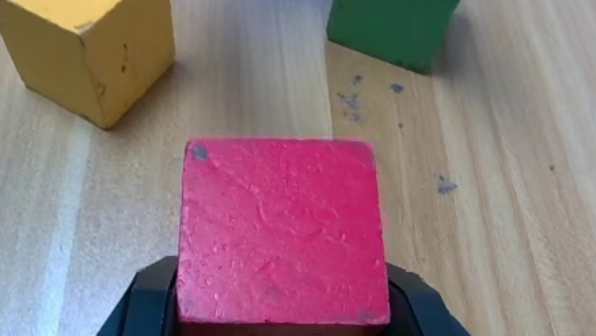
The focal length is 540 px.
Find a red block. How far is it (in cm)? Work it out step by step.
Pixel: (281, 244)
Opposite edges: (179, 252), (384, 252)
Span in pixels = 384 - 179 = 205 px
Physical span ≈ 3.8 cm
Depth = focal length · physical span / span in pixels = 540 · 3.8 / 205 = 10.0 cm
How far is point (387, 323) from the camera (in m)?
0.096
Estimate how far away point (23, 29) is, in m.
0.159
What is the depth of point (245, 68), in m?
0.194
